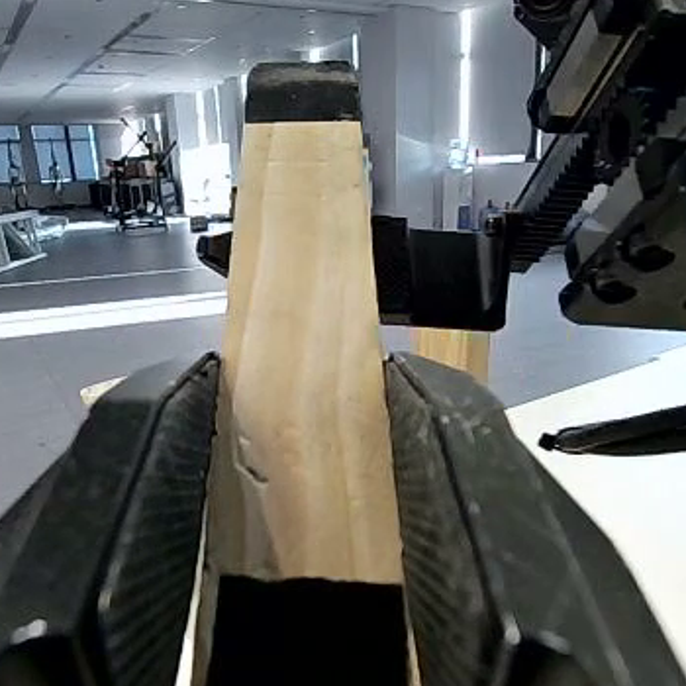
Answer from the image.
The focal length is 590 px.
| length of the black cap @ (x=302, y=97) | 2.4 cm |
